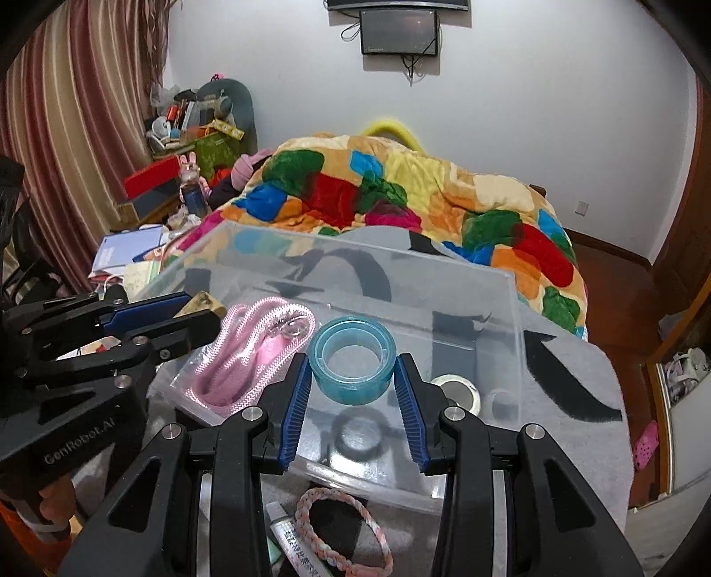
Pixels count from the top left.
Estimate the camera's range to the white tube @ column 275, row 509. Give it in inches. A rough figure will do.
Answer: Close to 5 inches.
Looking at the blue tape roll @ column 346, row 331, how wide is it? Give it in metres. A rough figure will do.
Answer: Close to 0.04 metres.
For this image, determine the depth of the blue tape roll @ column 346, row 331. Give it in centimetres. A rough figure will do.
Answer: 13 centimetres or so.
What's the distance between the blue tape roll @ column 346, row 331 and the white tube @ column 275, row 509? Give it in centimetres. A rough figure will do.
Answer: Estimated: 12 centimetres.
